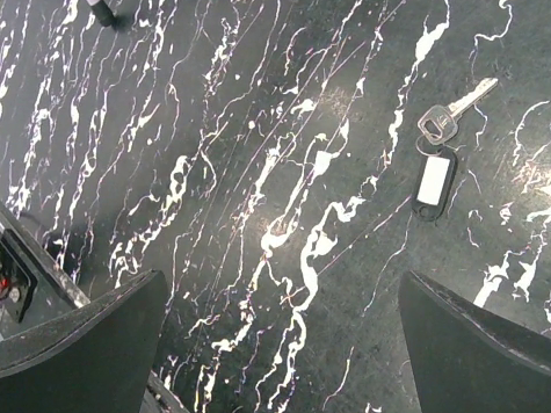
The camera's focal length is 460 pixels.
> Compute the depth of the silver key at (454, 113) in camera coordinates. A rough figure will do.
287 millimeters
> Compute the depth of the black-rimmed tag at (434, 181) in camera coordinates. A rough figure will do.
287 millimeters
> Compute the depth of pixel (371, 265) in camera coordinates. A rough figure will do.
312 millimeters
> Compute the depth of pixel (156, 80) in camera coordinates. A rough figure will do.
475 millimeters
